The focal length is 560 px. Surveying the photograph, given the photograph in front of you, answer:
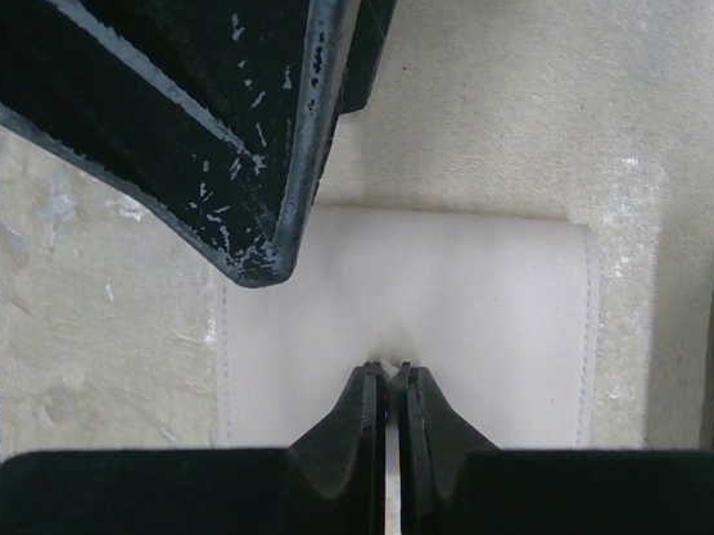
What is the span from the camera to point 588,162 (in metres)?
0.161

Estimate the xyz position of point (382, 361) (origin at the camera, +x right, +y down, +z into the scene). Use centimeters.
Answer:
(0.7, 2.6, 15.6)

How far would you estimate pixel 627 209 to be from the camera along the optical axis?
16.2cm

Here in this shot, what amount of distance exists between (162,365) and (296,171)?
12.3 cm

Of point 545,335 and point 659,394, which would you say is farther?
point 659,394

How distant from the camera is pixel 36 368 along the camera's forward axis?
0.192m

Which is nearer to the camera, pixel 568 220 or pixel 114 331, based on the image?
pixel 568 220

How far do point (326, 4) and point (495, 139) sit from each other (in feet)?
0.353

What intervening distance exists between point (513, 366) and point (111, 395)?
13.2cm

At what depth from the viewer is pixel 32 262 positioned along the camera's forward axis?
18.5 cm

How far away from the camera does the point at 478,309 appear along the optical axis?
0.500 feet

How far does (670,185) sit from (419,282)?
0.082 meters

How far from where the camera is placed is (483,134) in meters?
0.163

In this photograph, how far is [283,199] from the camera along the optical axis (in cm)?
9.2

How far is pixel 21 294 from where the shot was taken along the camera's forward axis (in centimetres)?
18.8

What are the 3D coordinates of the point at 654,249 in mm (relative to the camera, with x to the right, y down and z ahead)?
(91, -6, 164)

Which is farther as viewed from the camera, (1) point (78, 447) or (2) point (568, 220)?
(1) point (78, 447)

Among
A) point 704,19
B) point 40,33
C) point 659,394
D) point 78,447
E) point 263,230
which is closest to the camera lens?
point 40,33

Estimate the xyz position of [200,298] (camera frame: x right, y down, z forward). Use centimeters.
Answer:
(-4.9, 1.0, 18.2)

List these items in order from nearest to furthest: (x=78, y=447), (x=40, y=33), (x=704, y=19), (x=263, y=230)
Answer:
(x=40, y=33) → (x=263, y=230) → (x=704, y=19) → (x=78, y=447)

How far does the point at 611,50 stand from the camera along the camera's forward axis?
0.154m

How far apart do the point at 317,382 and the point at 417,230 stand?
5.2 centimetres

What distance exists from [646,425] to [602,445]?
16 mm
